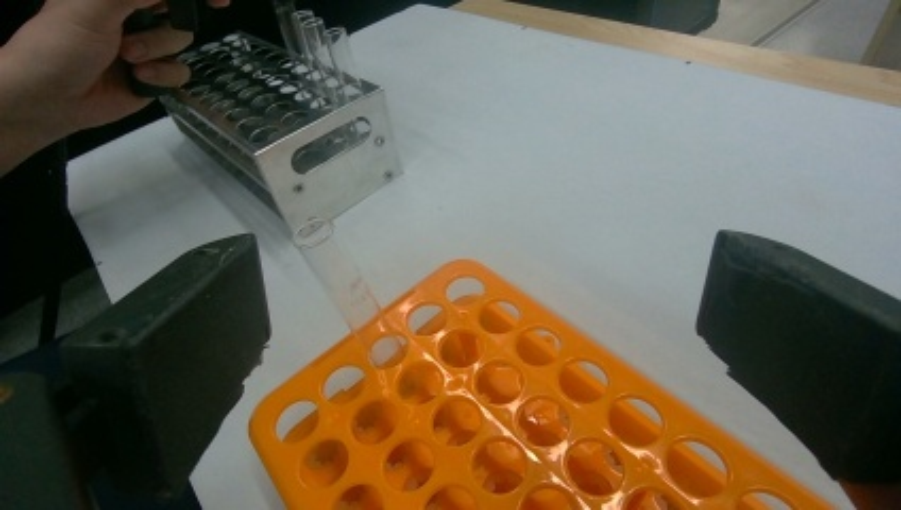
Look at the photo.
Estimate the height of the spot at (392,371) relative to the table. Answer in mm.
49

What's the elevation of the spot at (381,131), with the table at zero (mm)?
42

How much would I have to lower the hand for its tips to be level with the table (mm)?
125

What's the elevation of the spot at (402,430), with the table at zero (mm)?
49

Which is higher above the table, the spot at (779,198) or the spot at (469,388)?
spot at (469,388)

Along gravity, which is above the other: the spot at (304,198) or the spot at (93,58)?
spot at (93,58)

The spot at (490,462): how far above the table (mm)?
44

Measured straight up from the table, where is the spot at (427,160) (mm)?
0

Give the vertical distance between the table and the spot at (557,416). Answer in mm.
46

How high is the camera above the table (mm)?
212

